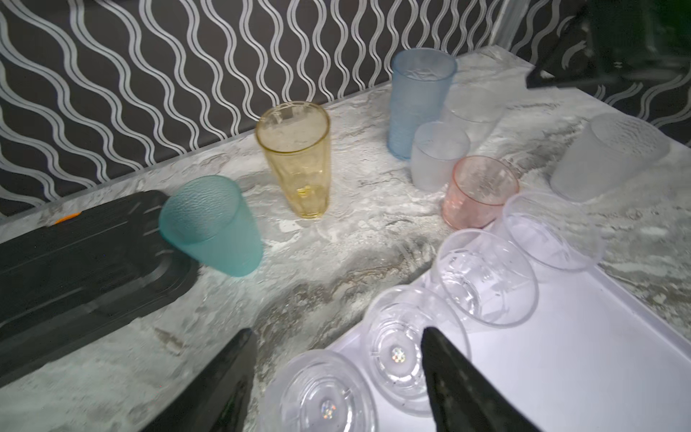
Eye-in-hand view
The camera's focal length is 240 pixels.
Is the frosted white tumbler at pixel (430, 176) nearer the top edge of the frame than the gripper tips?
Yes
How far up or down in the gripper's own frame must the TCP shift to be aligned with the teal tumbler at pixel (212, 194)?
Down 0.025 m
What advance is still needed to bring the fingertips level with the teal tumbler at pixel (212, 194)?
Approximately 0.185 m
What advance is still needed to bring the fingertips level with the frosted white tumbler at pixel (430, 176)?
Approximately 0.259 m
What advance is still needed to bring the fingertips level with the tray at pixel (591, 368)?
Approximately 0.086 m
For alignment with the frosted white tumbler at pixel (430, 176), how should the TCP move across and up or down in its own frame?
Right 0.127 m and down 0.033 m
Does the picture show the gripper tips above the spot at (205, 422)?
Yes
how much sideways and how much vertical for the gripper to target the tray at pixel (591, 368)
Right 0.255 m and down 0.162 m
